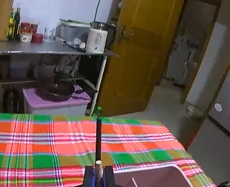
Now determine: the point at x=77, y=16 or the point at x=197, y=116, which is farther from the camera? The point at x=197, y=116.
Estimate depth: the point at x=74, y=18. Around 5.2 feet.
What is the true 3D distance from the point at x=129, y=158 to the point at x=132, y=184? Around 0.7 feet.
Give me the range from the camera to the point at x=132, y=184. Around 0.7 feet.
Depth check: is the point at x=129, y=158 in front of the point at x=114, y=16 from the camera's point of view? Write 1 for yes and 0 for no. 1
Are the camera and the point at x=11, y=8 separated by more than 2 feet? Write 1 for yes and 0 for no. 1
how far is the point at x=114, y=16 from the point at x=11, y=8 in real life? Around 3.1 feet.
